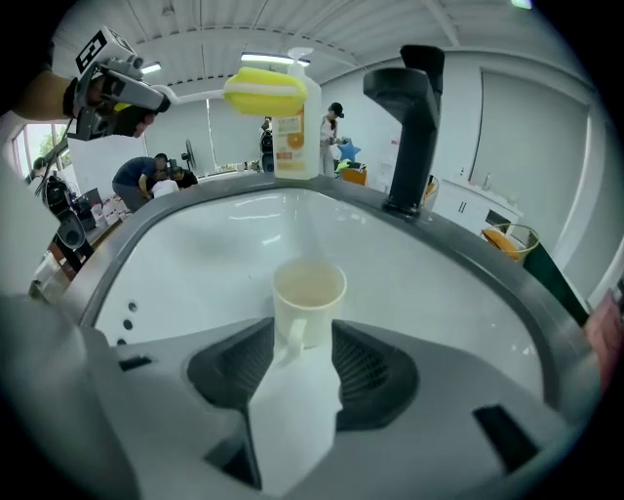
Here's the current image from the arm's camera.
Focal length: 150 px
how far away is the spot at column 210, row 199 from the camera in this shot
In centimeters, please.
~24.6cm

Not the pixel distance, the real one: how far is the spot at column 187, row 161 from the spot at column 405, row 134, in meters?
~4.312m

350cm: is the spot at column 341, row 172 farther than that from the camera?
No

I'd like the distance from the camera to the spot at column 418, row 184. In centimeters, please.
~14.0cm

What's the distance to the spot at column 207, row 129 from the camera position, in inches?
~101.7in

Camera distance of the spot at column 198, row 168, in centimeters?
~301.7cm

